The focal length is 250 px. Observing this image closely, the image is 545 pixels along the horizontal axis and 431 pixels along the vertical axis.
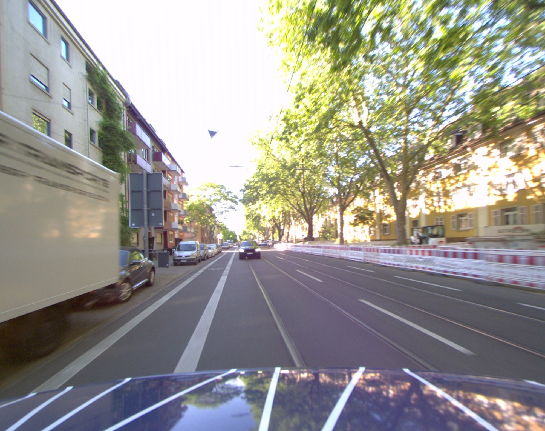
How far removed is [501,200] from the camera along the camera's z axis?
2161 cm

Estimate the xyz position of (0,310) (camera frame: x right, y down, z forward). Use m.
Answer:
(-3.10, 1.09, 2.82)

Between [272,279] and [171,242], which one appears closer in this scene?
[272,279]

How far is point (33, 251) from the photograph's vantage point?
3.34 metres

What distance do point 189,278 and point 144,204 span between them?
3894 mm

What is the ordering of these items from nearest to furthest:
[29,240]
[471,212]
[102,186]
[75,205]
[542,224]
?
[29,240]
[75,205]
[102,186]
[542,224]
[471,212]

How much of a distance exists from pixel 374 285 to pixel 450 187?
24.9m

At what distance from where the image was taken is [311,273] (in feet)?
40.8

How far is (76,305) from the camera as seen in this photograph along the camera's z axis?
409cm

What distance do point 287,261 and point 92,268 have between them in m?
16.2

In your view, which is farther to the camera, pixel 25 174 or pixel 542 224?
pixel 542 224

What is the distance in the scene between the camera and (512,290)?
22.6ft

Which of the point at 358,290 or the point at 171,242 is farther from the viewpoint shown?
the point at 171,242

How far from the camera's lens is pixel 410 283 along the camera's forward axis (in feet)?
29.6

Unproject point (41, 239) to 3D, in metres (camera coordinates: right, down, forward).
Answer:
(-3.18, 0.35, 3.51)

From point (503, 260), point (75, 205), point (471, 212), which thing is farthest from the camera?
point (471, 212)

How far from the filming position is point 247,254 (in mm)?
21539

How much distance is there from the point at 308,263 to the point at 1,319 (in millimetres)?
15909

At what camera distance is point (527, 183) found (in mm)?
19695

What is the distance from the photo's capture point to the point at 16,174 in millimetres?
3182

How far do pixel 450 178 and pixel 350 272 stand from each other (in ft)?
73.7

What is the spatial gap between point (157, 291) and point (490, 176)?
28.5 metres

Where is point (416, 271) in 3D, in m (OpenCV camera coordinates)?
(6.63, 2.62, 11.04)
